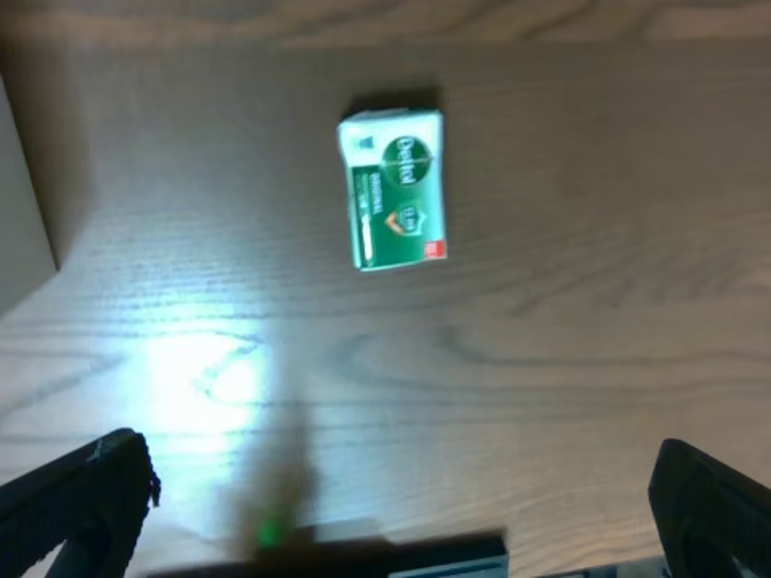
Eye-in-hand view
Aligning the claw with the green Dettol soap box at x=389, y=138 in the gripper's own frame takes 0.4 centimeters left and 2.6 centimeters up.
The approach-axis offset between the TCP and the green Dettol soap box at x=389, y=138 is 22.0 centimeters.
